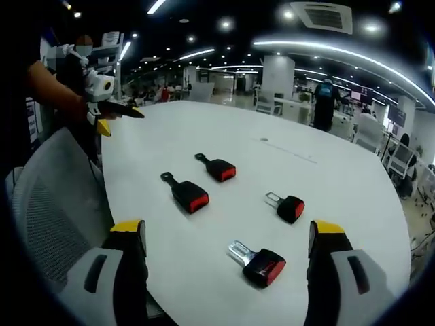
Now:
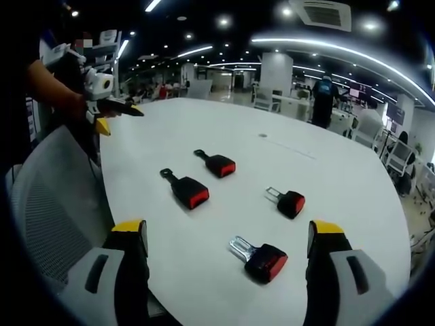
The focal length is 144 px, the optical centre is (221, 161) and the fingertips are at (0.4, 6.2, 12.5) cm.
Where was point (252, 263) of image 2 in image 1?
[250, 267]
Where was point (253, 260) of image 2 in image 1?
[252, 264]
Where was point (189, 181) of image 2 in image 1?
[190, 185]
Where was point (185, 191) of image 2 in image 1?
[185, 195]
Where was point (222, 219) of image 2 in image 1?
[222, 224]
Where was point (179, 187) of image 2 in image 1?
[179, 191]
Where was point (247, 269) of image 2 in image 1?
[245, 273]
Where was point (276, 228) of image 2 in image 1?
[275, 233]
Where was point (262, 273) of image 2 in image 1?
[260, 277]
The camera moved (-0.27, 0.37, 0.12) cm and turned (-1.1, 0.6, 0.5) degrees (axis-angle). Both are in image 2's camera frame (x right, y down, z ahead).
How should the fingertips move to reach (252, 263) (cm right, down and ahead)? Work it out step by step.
In image 1: (250, 267)
Lens distortion: too large to triangulate
Estimated depth ~ 15.3 cm
Right of the camera ~ 4.0 cm
Down from the camera ~ 13.6 cm
Offset = (right, down, depth) - fingertips = (4.0, 13.6, 15.3) - (0.4, 6.2, 12.5) = (3.6, 7.4, 2.8) cm
Is that point where the fingertips would close? no
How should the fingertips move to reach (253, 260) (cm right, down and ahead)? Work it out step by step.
In image 1: (252, 264)
Lens distortion: too large to triangulate
Estimated depth ~ 15.6 cm
Right of the camera ~ 4.3 cm
Down from the camera ~ 13.3 cm
Offset = (right, down, depth) - fingertips = (4.3, 13.3, 15.6) - (0.4, 6.2, 12.5) = (3.9, 7.1, 3.1) cm
Is that point where the fingertips would close? no
